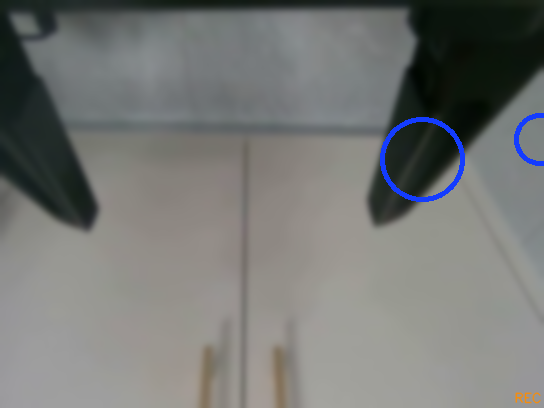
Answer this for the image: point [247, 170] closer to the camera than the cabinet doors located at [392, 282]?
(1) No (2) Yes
1

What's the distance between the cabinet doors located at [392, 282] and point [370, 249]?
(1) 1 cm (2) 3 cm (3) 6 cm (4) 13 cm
3

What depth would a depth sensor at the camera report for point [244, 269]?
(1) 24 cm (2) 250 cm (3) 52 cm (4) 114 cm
3

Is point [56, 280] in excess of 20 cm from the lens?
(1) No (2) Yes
2

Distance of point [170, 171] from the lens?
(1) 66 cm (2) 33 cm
1

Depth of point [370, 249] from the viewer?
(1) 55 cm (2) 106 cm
1

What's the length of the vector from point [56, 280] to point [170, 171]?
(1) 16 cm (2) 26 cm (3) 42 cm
2

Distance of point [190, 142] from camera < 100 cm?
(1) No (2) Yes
2

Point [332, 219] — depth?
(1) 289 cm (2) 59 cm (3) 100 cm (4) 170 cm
2

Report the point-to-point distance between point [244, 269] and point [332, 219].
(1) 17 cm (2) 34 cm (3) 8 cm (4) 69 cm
1

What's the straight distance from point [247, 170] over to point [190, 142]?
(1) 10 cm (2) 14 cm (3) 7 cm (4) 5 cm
2

